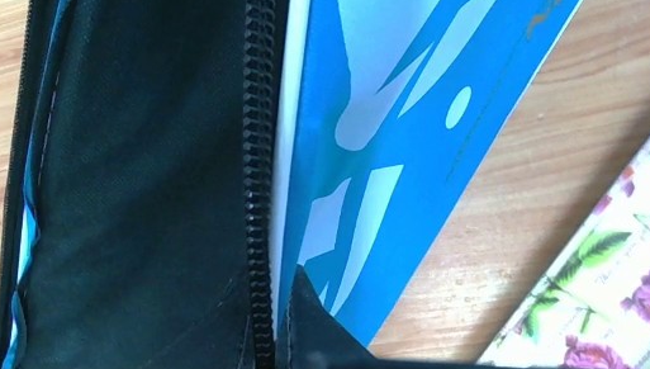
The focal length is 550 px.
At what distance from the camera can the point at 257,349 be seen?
85mm

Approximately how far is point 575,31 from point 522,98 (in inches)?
1.46

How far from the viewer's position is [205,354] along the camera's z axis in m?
0.081

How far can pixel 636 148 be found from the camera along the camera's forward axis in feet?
0.877

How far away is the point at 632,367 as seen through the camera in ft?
0.885

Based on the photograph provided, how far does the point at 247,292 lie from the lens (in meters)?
0.113

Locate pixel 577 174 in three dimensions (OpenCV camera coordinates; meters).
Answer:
(0.118, -0.004, 0.269)

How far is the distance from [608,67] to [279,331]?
0.233 m

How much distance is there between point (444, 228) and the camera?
0.900ft

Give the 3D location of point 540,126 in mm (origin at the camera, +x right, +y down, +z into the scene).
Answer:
(100, -27, 268)

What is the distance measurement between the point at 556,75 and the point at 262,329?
0.729 ft

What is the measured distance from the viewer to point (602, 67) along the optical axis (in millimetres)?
265

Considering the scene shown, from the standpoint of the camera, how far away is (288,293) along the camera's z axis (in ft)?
0.374

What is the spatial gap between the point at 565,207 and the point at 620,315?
5.7cm

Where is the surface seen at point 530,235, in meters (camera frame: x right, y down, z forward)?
(0.098, 0.025, 0.273)

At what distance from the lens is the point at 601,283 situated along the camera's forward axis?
269mm
